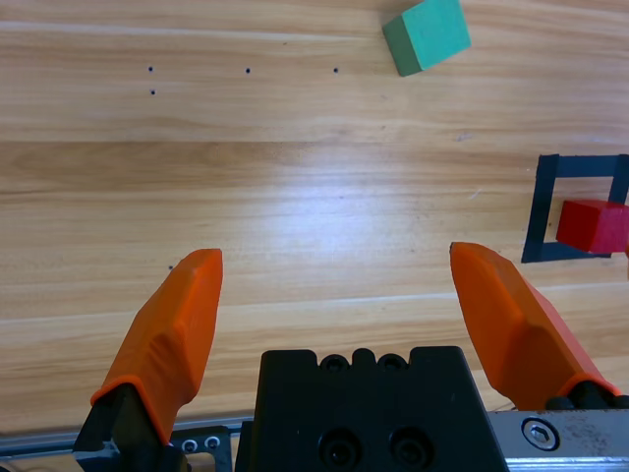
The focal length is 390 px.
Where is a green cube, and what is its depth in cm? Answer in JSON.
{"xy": [428, 33], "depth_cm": 26.1}
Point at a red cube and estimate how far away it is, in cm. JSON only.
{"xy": [593, 225], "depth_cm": 32.8}
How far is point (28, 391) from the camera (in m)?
0.333
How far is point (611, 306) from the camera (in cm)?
40.8
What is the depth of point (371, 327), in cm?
36.9
